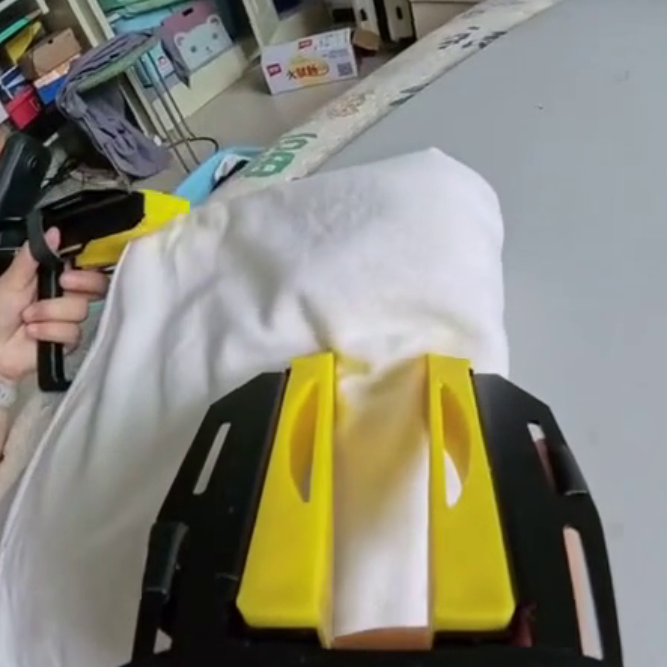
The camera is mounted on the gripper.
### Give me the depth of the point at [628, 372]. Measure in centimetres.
20.1

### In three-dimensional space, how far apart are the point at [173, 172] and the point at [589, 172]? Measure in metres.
1.771

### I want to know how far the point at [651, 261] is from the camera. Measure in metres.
0.236

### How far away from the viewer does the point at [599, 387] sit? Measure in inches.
8.0

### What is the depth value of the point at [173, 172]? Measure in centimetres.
171.9

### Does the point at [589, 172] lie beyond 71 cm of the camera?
no

